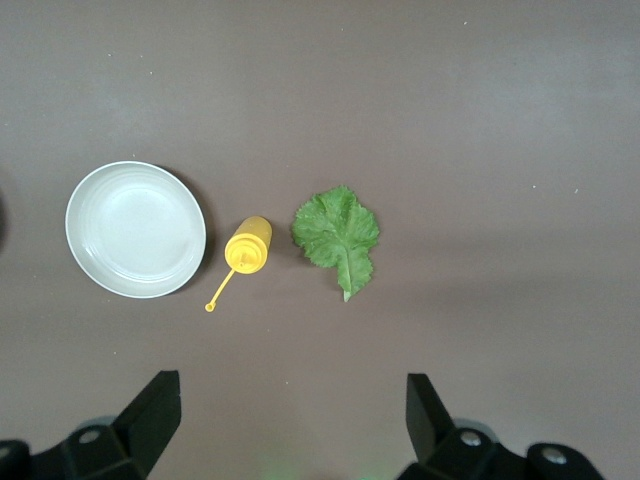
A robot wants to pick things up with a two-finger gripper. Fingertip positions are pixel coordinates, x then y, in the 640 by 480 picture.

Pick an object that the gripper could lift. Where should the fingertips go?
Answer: [[225, 232], [272, 265]]

